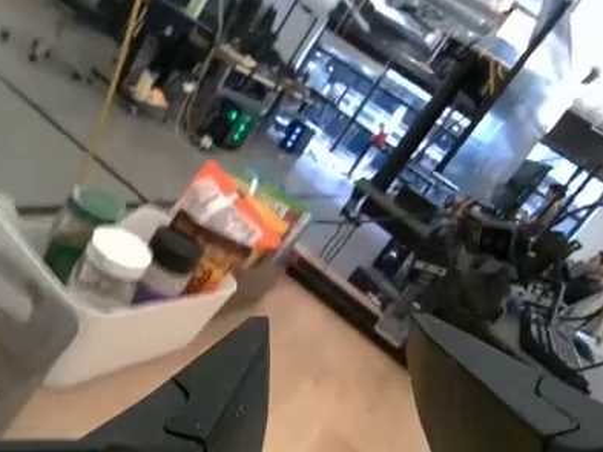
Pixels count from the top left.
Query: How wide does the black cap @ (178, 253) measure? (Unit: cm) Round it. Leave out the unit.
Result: 4
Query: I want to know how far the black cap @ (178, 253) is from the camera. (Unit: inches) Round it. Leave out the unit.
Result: 16
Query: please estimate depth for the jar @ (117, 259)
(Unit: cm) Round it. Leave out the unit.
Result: 34
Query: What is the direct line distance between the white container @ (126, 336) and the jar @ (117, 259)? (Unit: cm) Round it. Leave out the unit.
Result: 7
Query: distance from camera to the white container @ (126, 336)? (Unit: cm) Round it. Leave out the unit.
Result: 37
